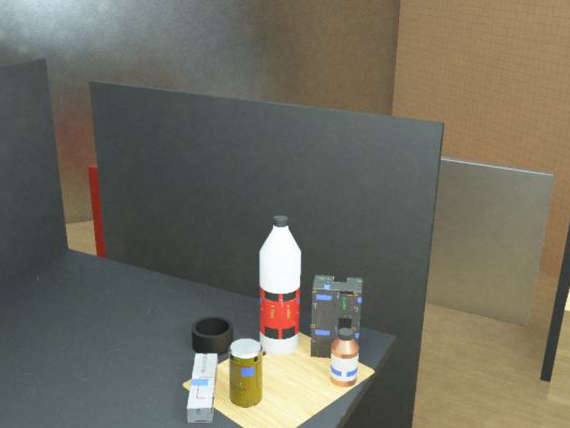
1. Check whether the spot at [167, 264] lies at a greater depth than the can at [246, 373].
Yep
2. I'd like the distance from the camera to the bottle at [280, 290]. Answer in a sentence.
In camera coordinates, the bottle at [280, 290] has a depth of 143 cm.
3. Can you tell if the spot at [191, 274] is more than 90 cm away from the camera?
Yep
4. the depth at the spot at [207, 353]? Answer in a sentence.
The depth of the spot at [207, 353] is 142 cm.
5. Please report the distance between the lens and the spot at [273, 320]. Answer in a sentence.
The estimated depth of the spot at [273, 320] from the camera is 146 cm.
